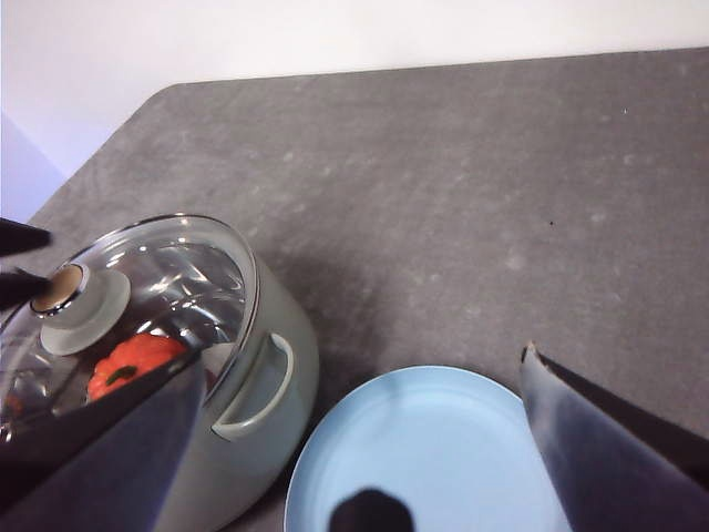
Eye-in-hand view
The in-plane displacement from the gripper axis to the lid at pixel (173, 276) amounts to 17.1 centimetres to the left and 10.2 centimetres down.
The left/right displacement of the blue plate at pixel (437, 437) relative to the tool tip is 5.7 centimetres to the right.
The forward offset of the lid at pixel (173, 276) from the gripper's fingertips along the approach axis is 30.4 centimetres.
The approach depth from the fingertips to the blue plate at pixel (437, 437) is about 19.5 centimetres.
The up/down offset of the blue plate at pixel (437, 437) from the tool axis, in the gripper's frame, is 19.0 centimetres down.
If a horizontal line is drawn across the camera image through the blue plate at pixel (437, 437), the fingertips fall above it.
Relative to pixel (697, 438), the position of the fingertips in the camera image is higher.
